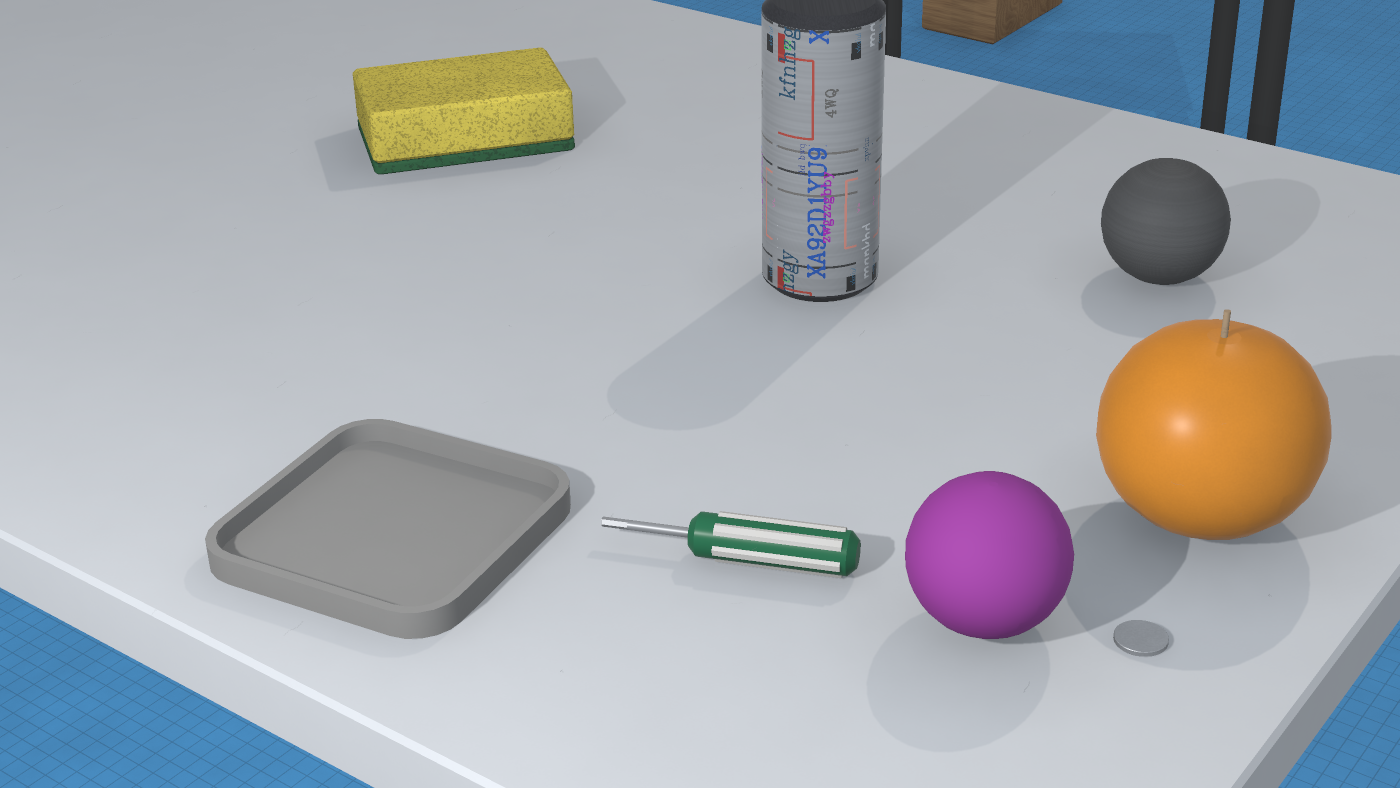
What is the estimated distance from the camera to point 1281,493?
0.71 m

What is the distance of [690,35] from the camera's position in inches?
47.67

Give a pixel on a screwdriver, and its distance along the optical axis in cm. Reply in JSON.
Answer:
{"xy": [762, 542], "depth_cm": 72.5}

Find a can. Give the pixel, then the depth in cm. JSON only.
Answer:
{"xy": [822, 145], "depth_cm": 87.0}

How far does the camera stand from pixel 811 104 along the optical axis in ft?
2.83

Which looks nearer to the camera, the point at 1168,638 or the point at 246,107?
the point at 1168,638

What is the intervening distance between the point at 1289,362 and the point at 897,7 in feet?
5.54

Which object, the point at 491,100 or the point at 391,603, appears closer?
the point at 391,603

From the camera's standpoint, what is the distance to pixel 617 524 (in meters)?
0.74

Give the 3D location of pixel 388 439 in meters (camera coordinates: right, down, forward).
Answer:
(-0.124, 0.018, 0.808)

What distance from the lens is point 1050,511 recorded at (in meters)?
0.67

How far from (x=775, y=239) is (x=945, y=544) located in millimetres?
268

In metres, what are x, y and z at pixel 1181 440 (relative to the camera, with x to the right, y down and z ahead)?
(0.167, 0.016, 0.704)

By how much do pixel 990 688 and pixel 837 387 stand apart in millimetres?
204

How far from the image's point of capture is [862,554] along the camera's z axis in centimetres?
74.1

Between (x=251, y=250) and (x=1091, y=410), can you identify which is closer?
(x=1091, y=410)

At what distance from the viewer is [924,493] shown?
2.544 feet

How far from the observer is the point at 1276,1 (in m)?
1.90

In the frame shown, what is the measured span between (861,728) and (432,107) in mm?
491
